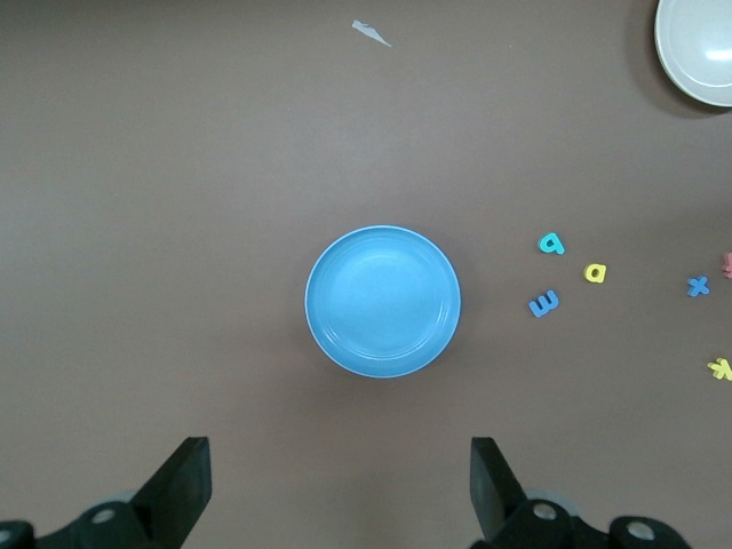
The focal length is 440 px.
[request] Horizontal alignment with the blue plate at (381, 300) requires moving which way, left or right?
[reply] right
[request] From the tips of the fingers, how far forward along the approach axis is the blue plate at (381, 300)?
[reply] 0.420 m
